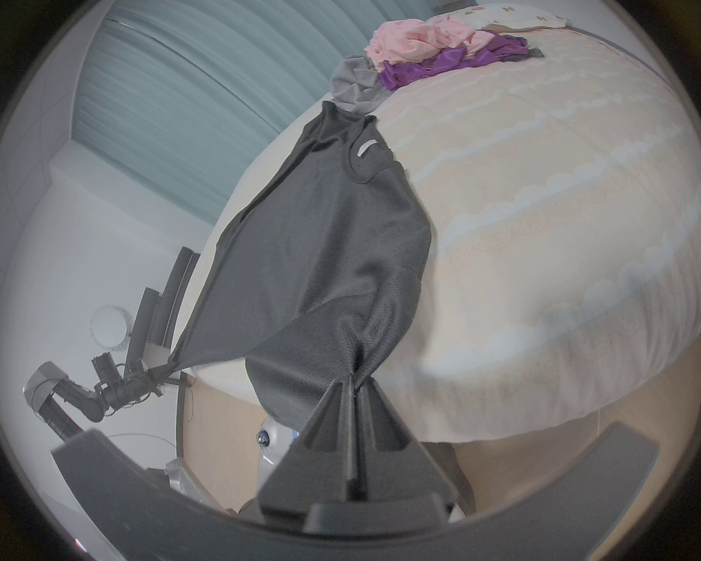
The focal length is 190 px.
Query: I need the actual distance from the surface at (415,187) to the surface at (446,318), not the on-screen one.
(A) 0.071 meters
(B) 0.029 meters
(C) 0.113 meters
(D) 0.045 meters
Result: C
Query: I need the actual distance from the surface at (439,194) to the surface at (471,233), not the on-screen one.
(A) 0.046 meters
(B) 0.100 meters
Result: A
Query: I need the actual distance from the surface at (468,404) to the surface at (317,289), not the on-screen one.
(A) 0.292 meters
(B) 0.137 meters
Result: B
